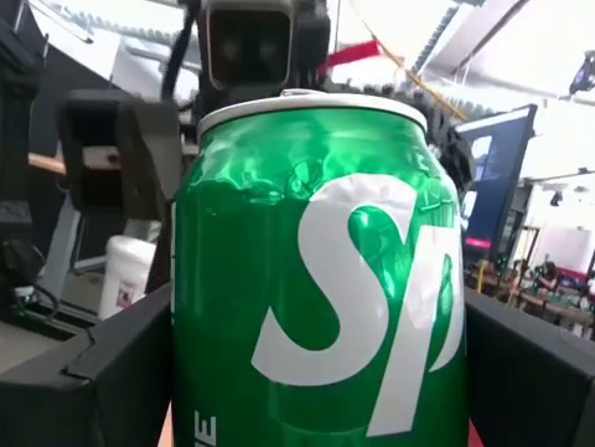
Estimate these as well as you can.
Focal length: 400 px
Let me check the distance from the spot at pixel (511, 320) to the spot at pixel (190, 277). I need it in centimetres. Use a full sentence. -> Going straight from the spot at pixel (511, 320) to the spot at pixel (190, 277) covers 6.4cm.
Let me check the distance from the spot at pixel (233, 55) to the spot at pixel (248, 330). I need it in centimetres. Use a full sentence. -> Going straight from the spot at pixel (233, 55) to the spot at pixel (248, 330) covers 17.6cm.
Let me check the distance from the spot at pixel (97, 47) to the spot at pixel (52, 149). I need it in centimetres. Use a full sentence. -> Going straight from the spot at pixel (97, 47) to the spot at pixel (52, 149) covers 208.4cm.
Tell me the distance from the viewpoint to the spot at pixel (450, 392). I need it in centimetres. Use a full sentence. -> Along the camera's viewing axis, the spot at pixel (450, 392) is 7.8cm out.
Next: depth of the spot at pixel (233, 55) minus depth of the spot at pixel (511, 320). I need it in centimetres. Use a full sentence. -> The additional distance from the camera to the spot at pixel (233, 55), beyond the spot at pixel (511, 320), is 12.8cm.
